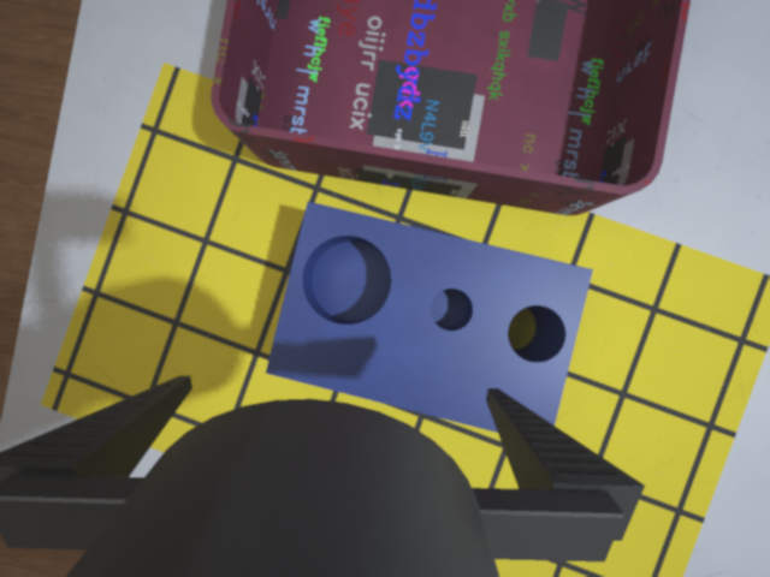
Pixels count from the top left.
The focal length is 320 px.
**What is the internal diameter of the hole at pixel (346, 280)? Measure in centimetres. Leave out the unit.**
5.0

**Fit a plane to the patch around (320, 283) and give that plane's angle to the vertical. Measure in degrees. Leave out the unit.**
90

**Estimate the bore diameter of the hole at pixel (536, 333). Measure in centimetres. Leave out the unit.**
3.2

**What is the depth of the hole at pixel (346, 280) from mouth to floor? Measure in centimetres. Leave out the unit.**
2.2

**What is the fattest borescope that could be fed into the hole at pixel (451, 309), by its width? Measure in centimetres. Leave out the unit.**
2.4

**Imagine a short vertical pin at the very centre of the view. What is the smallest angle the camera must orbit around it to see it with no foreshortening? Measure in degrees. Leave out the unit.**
88

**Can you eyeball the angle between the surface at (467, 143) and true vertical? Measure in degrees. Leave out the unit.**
90

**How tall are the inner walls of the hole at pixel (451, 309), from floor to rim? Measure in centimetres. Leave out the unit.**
1.6

